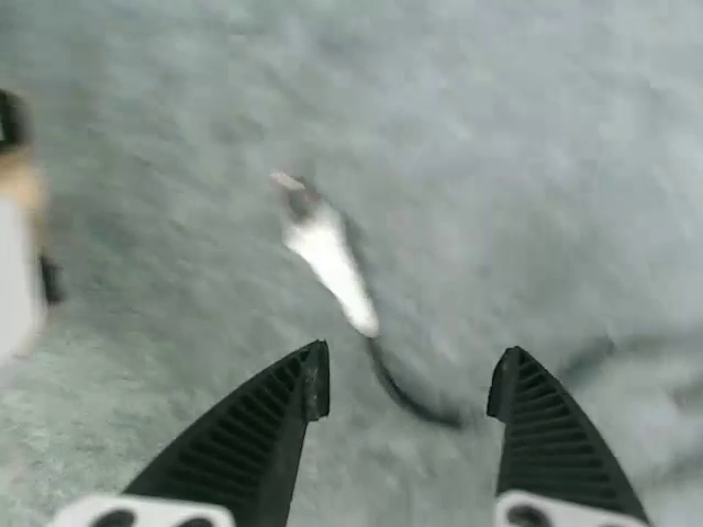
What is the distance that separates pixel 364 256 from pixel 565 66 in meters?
0.086

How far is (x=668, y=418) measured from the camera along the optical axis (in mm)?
214

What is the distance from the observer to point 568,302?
0.607 feet

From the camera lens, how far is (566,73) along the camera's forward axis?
149 millimetres

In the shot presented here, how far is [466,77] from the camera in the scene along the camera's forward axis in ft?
0.485

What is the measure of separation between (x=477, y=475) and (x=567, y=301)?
3.76 inches

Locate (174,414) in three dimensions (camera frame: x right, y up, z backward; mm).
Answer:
(-77, -62, -205)

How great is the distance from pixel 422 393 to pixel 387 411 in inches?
0.66

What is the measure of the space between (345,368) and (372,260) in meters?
0.047

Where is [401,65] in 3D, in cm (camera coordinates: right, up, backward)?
(1.2, 5.8, -14.5)

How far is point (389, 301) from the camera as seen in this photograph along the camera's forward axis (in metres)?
0.184

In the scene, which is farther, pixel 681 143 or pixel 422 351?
pixel 422 351

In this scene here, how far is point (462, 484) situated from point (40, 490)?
0.632 feet

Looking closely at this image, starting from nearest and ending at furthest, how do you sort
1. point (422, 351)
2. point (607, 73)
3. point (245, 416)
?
1. point (245, 416)
2. point (607, 73)
3. point (422, 351)

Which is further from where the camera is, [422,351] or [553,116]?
[422,351]

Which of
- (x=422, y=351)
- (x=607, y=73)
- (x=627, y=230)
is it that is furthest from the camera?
(x=422, y=351)

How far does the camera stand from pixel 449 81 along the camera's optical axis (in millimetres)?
148

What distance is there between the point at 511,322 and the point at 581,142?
6.9 cm

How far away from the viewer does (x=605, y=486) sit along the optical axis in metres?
0.080

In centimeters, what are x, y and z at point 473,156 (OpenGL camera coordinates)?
(3.6, 3.5, -15.9)

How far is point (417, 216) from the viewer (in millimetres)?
168

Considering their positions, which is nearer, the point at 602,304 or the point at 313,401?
the point at 313,401

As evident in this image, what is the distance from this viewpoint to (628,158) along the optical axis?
16.2cm
